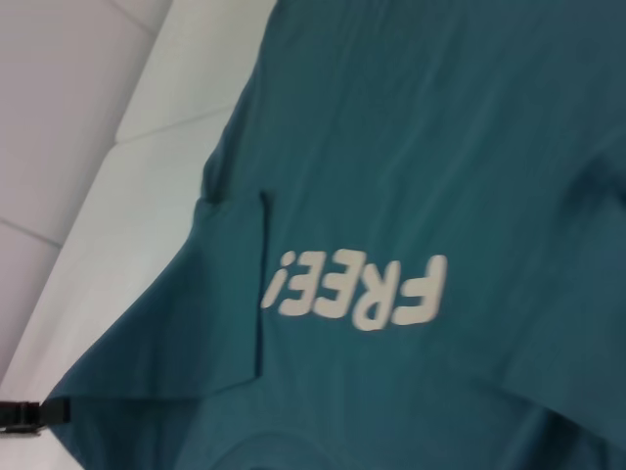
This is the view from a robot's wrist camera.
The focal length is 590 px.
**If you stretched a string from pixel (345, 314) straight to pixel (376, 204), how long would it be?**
8.9 centimeters

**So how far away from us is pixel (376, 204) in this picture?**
45.3 centimeters

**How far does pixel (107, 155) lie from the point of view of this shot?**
95.1 centimeters

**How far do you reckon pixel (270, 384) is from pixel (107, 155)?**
63.0 centimeters

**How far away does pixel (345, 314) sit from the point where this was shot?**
42.8 centimeters

